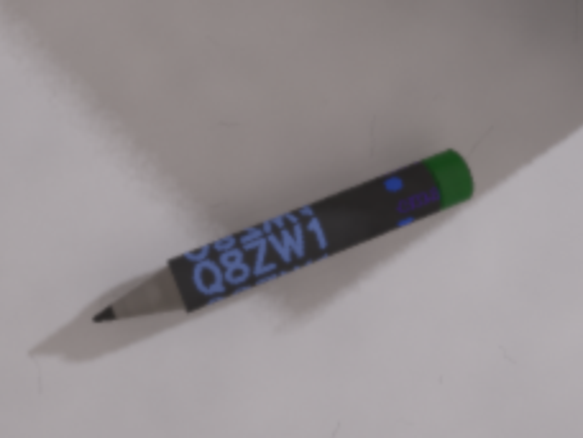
the marker @ (297, 239) depth from viewpoint = 229mm
depth at point (134, 98) = 230mm
point (538, 116) depth from viewpoint = 253mm
depth at point (175, 242) = 237mm
